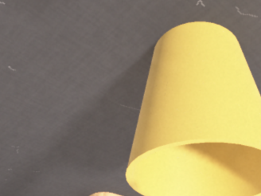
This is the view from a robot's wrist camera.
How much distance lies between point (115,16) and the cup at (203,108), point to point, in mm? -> 84 mm
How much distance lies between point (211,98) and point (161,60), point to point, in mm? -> 47 mm
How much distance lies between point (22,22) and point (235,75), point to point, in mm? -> 131 mm
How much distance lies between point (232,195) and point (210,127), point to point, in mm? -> 74 mm
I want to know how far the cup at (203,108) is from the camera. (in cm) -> 14.5 cm
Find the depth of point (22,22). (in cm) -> 20.6 cm
